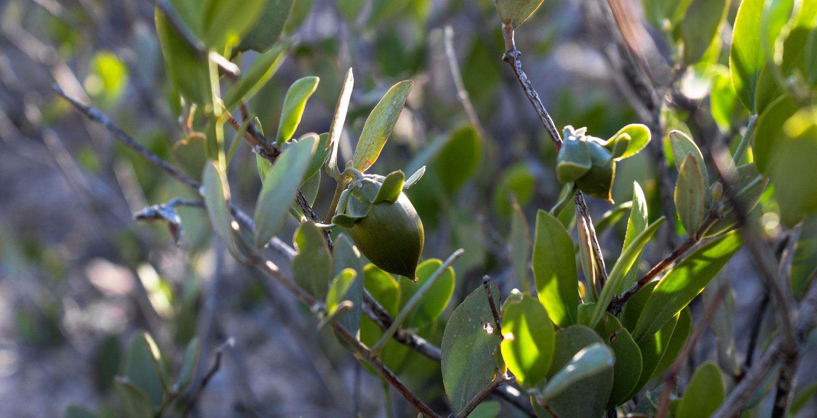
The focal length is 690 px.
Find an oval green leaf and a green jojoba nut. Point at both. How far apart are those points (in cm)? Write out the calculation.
Oval green leaf: at (469, 347), depth ≈ 13.2 cm
Green jojoba nut: at (382, 222), depth ≈ 11.8 cm
Gap across the image ≈ 2.9 cm
Depth gap = 13.2 - 11.8 = 1.4 cm
Distance = sqrt(gap across the image^2 + depth gap^2) = sqrt(2.9^2 + 1.4^2) = 3.2 cm
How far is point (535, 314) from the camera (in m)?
0.11
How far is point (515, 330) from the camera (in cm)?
11.2
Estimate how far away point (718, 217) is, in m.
0.11
